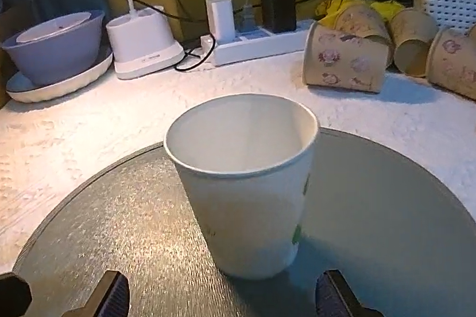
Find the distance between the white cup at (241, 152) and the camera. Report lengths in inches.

Its depth is about 7.6 in.

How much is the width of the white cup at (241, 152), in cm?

Around 5.6 cm, I'd say.

